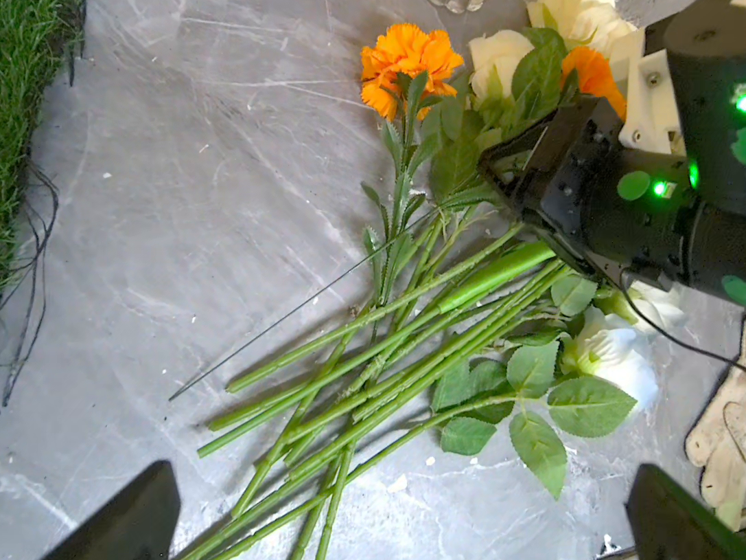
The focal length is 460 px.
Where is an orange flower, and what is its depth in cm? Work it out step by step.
Location: (408, 52)
Edge pixels: (363, 84), (452, 49)
Span in the image = √((452 - 363)² + (84 - 49)²) = 96 px
Actual span ≈ 6.6 cm
Depth = focal length × actual span / span in the image = 460 × 6.6 / 96 = 31.6 cm
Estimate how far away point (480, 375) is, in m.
0.348
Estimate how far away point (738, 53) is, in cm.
13.6
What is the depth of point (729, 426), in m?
0.471
